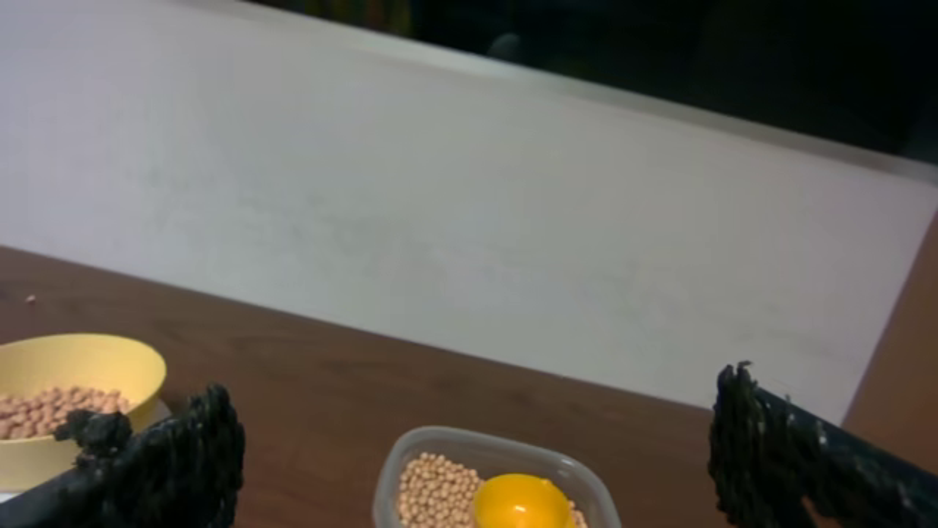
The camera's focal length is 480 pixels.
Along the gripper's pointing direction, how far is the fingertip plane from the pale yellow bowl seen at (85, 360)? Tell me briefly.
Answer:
8.4 inches or so.
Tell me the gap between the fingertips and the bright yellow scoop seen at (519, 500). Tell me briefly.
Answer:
10.3 inches away.
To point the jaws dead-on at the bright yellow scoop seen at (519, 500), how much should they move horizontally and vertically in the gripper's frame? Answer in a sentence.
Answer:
The gripper should go 1.4 inches right and 8.2 inches down.
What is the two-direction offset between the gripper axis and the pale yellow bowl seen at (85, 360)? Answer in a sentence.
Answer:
The alignment correction needed for the pale yellow bowl seen at (85, 360) in the end effector's frame is 11.1 inches left and 5.5 inches down.
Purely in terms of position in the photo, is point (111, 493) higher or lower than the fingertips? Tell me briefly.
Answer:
Point (111, 493) is lower in the photo.
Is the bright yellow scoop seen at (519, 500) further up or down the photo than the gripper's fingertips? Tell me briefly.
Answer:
The bright yellow scoop seen at (519, 500) is further down in the photo.
